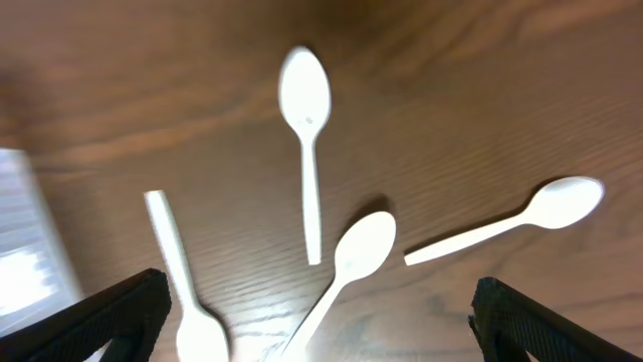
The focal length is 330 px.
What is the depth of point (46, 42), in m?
0.261
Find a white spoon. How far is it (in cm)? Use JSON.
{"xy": [202, 342], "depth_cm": 27.4}
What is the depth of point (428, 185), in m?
0.263
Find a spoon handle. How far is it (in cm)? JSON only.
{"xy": [456, 242], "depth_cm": 26.5}
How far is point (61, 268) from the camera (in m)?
0.266
